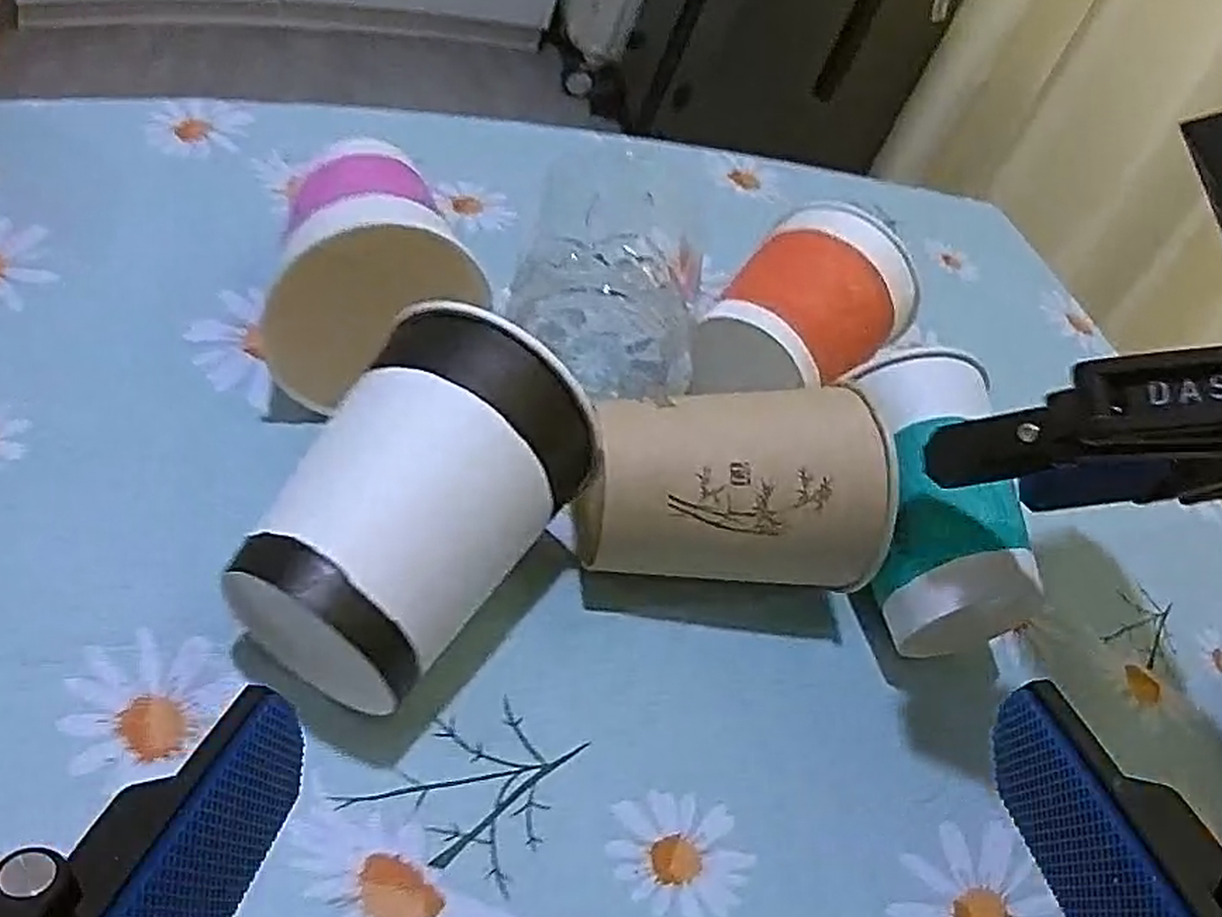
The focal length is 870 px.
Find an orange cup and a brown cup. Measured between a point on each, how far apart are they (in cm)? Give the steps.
Orange cup: at (825, 288), depth ≈ 32.4 cm
Brown cup: at (715, 485), depth ≈ 24.6 cm
Difference across the image ≈ 8.7 cm
Depth difference = 32.4 - 24.6 = 7.8 cm
Total distance = √(difference across the image² + depth difference²) = √(8.7² + 7.8²) = 11.7 cm
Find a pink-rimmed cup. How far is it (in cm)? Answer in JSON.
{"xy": [370, 244], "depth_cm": 24.0}
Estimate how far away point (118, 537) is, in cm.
22.0
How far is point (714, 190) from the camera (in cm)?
47.2
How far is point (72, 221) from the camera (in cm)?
29.2
